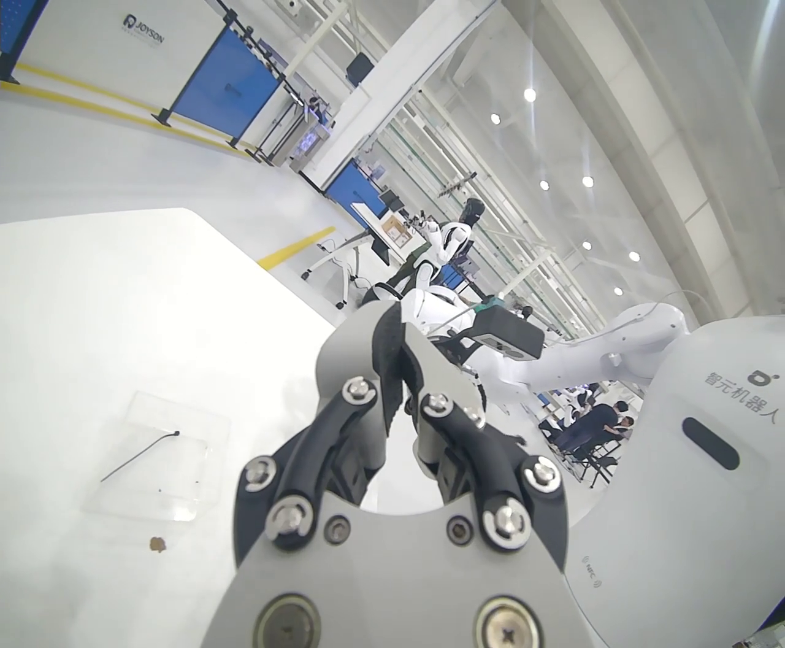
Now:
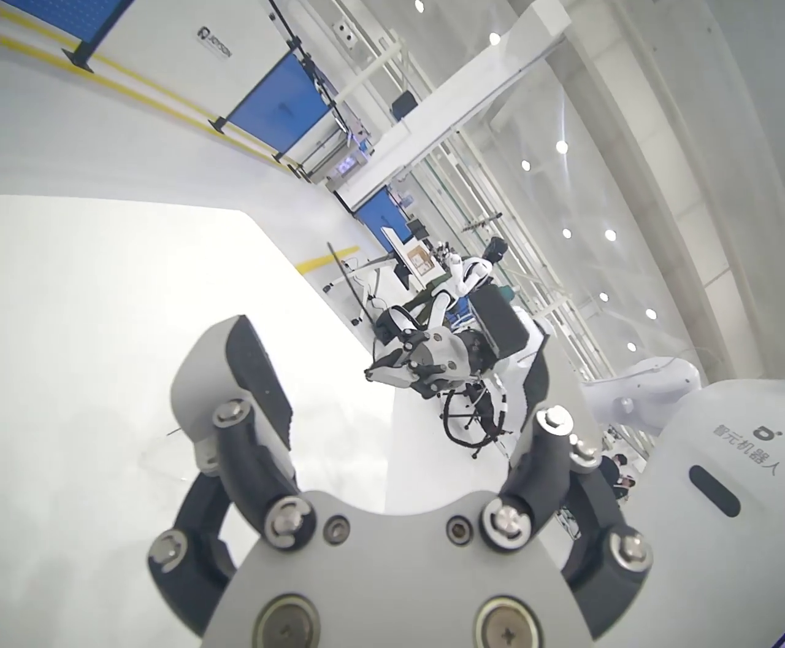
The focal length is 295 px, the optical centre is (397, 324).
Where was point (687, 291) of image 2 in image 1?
[668, 230]
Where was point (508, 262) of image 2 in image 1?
[489, 223]
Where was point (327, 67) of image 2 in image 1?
[273, 39]
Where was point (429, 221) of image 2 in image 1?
[403, 190]
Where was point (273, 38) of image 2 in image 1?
[207, 14]
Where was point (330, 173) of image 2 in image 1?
[292, 152]
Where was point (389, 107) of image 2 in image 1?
[345, 72]
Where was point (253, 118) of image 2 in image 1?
[199, 104]
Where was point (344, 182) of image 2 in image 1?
[308, 160]
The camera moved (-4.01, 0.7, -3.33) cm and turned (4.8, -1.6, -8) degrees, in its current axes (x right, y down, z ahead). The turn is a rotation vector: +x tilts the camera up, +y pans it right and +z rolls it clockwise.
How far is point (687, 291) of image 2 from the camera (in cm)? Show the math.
Same point in image 1: (668, 230)
Lens distortion: too large to triangulate
Depth ~ 434.2 cm
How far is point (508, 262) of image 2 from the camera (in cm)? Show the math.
Same point in image 1: (489, 223)
Lens distortion: small
With the camera's turn undone = (489, 223) rotated by (-4.8, 1.6, 8) degrees = (507, 263)
Disparity in x = 507 - 508 = -1 px, too small to triangulate
Depth ~ 576.7 cm
